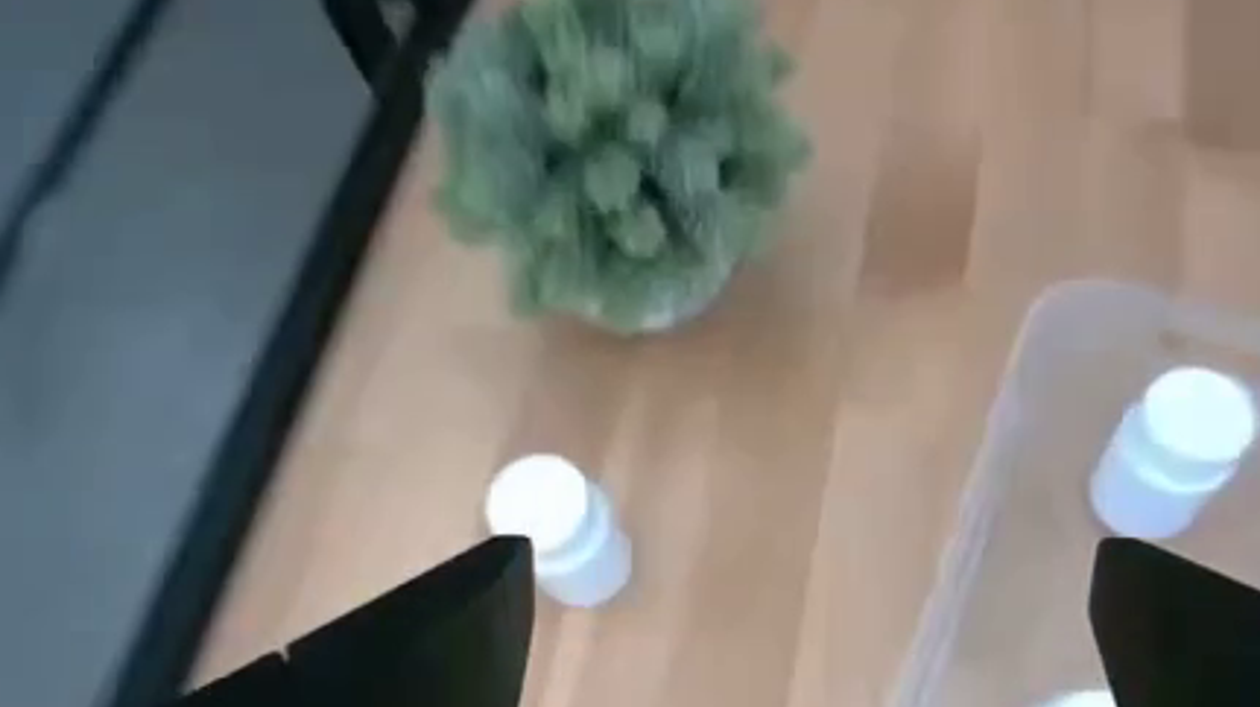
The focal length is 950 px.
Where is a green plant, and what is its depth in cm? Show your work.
Location: (624, 141)
Endpoints: (497, 245), (759, 12)
Span in pixels = sqrt((759 - 497)**2 + (245 - 12)**2) = 351 px
Actual span ~ 12.8 cm
Distance = focal length * actual span / span in pixels = 950 * 12.8 / 351 = 34.6 cm
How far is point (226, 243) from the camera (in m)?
1.661
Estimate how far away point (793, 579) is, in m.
0.376
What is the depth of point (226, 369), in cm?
153.9
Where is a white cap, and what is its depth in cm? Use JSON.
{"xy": [539, 486], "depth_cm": 32.9}
